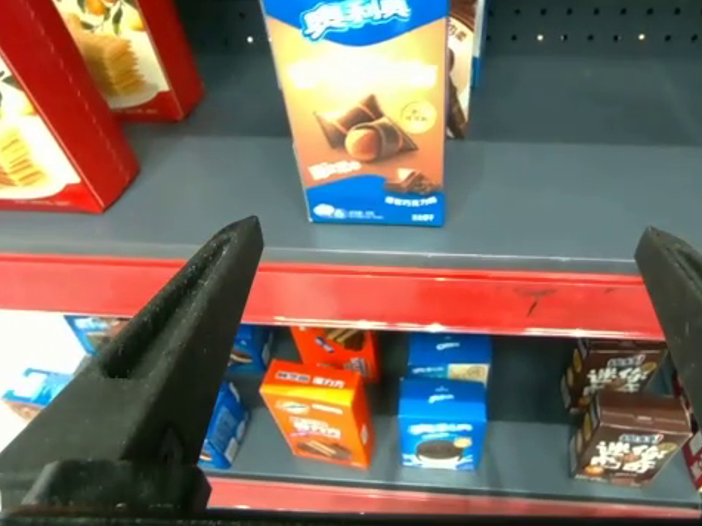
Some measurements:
In this photo, of the cream wafer box seen at (34, 151) and the blue biscuit box seen at (442, 405), the one closer to the camera is the cream wafer box.
Side to side, the width of the blue biscuit box seen at (442, 405) is about 3.8 inches.
From the blue biscuit box seen at (442, 405) to the cream wafer box seen at (34, 151) it is 17.3 inches.
